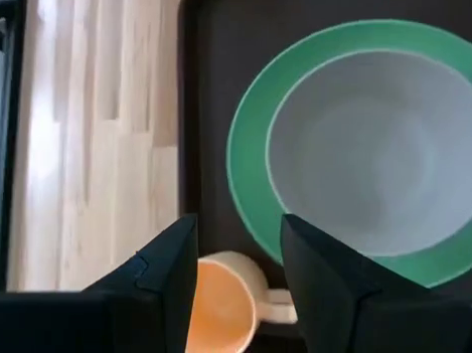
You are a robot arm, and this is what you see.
> Where does the cup seen at (238, 303) lie vertically with respect to the gripper's line of approach, according to the wrist camera in metres? Use a full sentence.
The up/down move of the end effector in its own frame that lines it up with the cup seen at (238, 303) is 0.157 m down.
> Robot, how far forward along the gripper's axis is the cup seen at (238, 303) from your fingertips in metres? Use a full sentence.
Along the gripper's pointing direction, the cup seen at (238, 303) lies ahead of the fingertips by 0.143 m.
